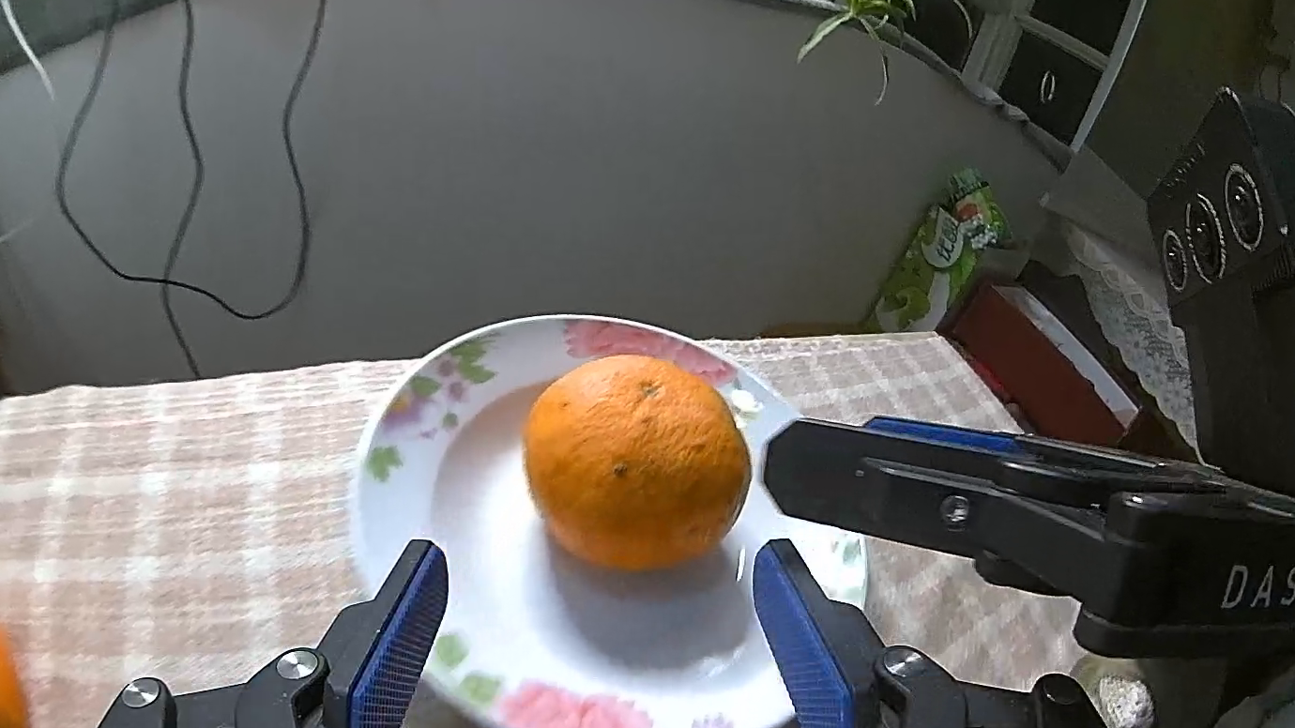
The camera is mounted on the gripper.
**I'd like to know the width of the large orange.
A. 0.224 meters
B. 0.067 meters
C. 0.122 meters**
B

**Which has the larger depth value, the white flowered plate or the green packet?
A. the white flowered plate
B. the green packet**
B

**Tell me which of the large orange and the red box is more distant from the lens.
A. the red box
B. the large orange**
A

